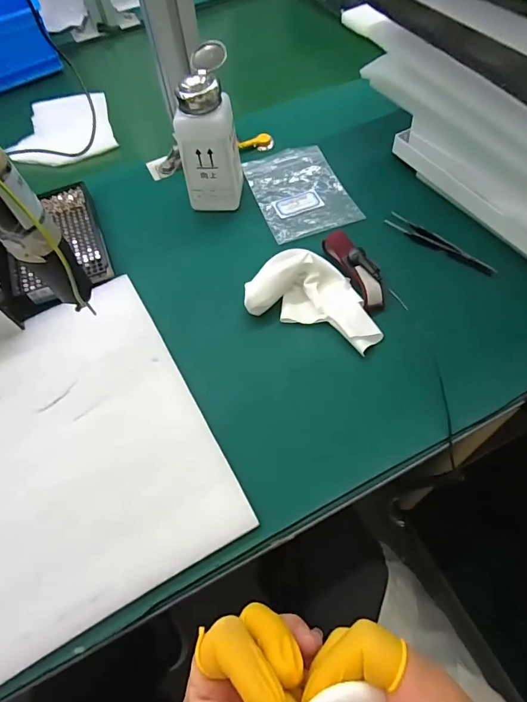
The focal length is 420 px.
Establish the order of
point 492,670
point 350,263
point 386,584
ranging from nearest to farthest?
1. point 350,263
2. point 386,584
3. point 492,670

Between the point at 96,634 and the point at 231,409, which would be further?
the point at 231,409

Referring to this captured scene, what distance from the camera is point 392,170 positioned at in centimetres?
47.6

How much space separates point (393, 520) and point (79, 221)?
0.79 metres

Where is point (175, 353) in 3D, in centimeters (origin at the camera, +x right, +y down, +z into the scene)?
(-7.7, 0.2, 37.0)

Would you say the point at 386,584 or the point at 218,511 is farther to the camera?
the point at 386,584

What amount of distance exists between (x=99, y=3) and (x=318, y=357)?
728 millimetres

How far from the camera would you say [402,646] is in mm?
204

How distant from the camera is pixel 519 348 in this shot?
358 millimetres

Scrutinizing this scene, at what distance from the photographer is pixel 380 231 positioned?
429 millimetres

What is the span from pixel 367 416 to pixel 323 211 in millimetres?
229

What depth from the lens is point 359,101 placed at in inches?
24.65

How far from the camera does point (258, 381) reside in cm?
35.7

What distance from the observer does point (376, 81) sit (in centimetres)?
45.4

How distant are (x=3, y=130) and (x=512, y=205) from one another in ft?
2.27

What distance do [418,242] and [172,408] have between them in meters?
0.28

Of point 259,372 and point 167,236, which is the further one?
point 167,236

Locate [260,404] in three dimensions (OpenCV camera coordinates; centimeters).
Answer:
(-0.2, 4.4, 34.6)

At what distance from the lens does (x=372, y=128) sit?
54.1 cm

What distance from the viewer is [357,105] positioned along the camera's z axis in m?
0.63

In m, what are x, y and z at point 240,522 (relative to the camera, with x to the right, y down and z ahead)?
(-0.016, 0.119, 0.293)

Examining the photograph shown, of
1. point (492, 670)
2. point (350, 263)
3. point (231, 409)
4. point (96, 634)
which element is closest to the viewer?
point (96, 634)

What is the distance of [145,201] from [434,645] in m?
0.54
